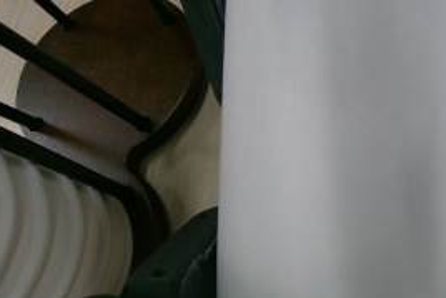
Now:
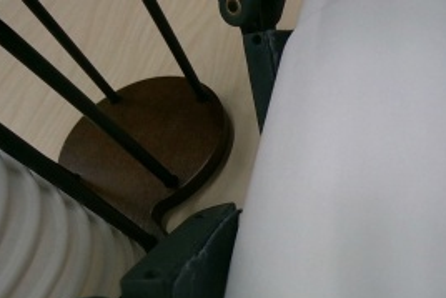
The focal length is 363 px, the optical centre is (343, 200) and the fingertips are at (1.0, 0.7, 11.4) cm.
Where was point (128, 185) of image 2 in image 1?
[97, 129]
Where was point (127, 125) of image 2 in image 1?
[86, 59]
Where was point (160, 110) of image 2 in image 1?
[122, 37]
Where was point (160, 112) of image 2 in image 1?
[122, 39]
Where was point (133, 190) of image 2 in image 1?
[103, 134]
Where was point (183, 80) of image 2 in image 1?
[145, 1]
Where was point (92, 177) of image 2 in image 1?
[56, 120]
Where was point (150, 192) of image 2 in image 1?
[122, 137]
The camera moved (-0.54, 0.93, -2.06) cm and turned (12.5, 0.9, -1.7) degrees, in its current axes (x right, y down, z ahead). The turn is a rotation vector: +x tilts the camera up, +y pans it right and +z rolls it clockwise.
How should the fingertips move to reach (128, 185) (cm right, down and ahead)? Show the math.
In image 1: (97, 129)
Lens distortion: small
With the camera's turn undone = (97, 129) rotated by (-12.5, -0.9, 1.7) degrees = (95, 202)
Disparity in x = 95 − 128 = -33 px
Pixels from centre = 95 − 343 = -248 px
Depth = (focal length × move right − pixels from centre × move ahead) / disparity = (363 × (-0.54) − (-248) × (-2.06)) / (-33) = (-196.02 − 510.88) / (-33) = -706.9 / (-33) = 21.4 cm
Right of the camera = (x − centre x) × depth / focal length = (128 − 343) × 21.4 / 363 = -12.7 cm
Down from the camera = (y − centre y) × depth / focal length = (185 − 200) × 21.4 / 363 = -0.9 cm
Offset = (right, down, depth) − fingertips = (-12.7, -0.9, 21.4) − (1.0, 0.7, 11.4) = (-13.7, -1.6, 10.0) cm
Between the fingers? no
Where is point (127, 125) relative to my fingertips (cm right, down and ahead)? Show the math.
In image 1: (86, 59)
Lens distortion: small
With the camera's turn undone = (86, 59) rotated by (-12.5, -0.9, 1.7) degrees = (96, 136)
Disparity in x = 96 − 127 = -31 px
Pixels from centre = 96 − 343 = -247 px
Depth = (focal length × move right − pixels from centre × move ahead) / disparity = (363 × (-0.54) − (-247) × (-2.06)) / (-31) = (-196.02 − 508.82) / (-31) = -704.84 / (-31) = 22.7 cm
Right of the camera = (x − centre x) × depth / focal length = (127 − 343) × 22.7 / 363 = -13.5 cm
Down from the camera = (y − centre y) × depth / focal length = (125 − 200) × 22.7 / 363 = -4.7 cm
Offset = (right, down, depth) − fingertips = (-13.5, -4.7, 22.7) − (1.0, 0.7, 11.4) = (-14.5, -5.4, 11.3) cm
Between the fingers? no
